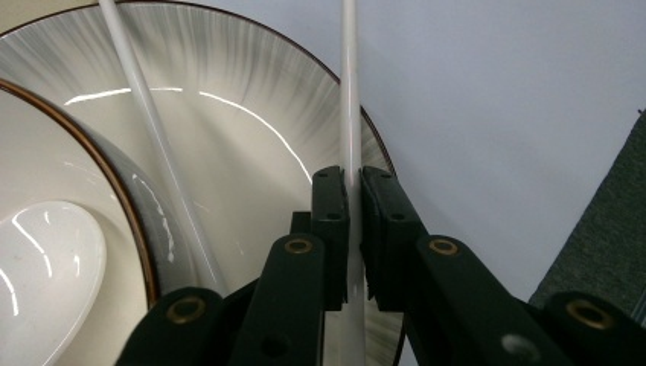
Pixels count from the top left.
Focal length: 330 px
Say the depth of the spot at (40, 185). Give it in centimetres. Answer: 16.6
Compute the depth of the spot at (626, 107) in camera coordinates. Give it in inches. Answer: 7.6
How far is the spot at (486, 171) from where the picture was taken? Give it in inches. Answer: 7.2
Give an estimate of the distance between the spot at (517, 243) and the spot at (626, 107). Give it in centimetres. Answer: 10.8
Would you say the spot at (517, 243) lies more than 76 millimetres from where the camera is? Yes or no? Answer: yes
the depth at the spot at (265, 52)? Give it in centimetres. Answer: 18.0
